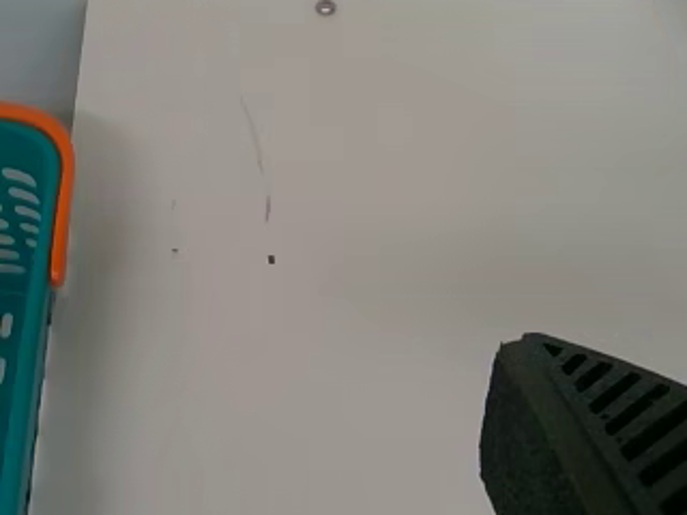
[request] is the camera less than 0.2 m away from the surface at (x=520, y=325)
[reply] No
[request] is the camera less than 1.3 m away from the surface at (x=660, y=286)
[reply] Yes
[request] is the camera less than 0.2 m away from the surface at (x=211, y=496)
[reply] No
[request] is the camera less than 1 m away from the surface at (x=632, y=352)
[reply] Yes
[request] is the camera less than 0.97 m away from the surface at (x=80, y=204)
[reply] Yes
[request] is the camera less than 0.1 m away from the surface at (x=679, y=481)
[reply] Yes
